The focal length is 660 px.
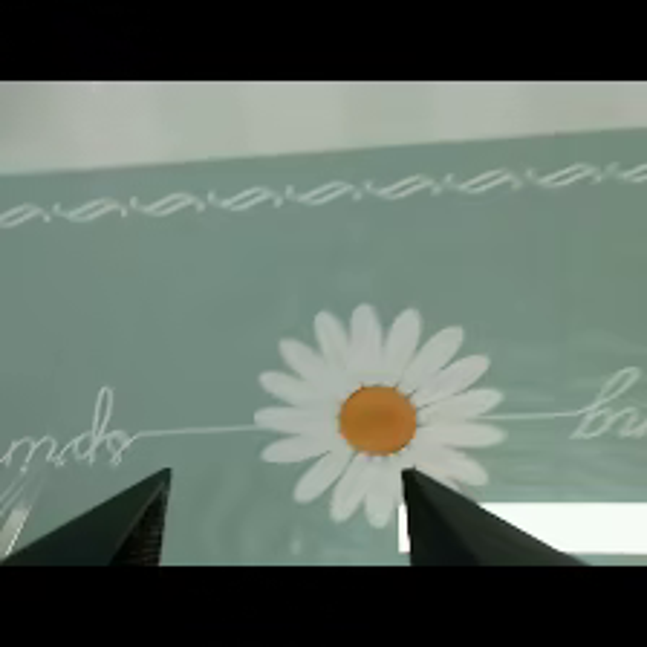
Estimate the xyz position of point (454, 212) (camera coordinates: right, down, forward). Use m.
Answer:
(0.079, -0.067, 0.300)

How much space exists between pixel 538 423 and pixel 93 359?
22.0 cm

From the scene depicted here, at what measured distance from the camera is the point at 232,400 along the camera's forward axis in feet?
1.073

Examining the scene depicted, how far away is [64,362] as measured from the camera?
0.323m

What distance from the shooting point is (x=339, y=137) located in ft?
0.957

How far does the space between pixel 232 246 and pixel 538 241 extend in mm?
140

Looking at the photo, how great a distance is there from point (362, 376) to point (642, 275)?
0.136 m

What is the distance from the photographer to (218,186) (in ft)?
0.977

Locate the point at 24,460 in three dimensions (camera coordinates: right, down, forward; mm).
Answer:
(-132, 52, 341)

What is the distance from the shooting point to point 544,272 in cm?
30.6

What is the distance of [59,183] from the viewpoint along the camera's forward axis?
29.8 cm

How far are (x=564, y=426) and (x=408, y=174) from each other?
14.5 cm

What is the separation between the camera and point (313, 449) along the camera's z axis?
334 millimetres

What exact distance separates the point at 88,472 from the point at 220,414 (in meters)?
0.077

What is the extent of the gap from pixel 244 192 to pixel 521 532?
0.659 ft

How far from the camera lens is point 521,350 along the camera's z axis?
0.316m

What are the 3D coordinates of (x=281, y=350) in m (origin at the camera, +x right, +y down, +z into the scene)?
(0.001, -0.005, 0.319)

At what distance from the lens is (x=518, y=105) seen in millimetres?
287
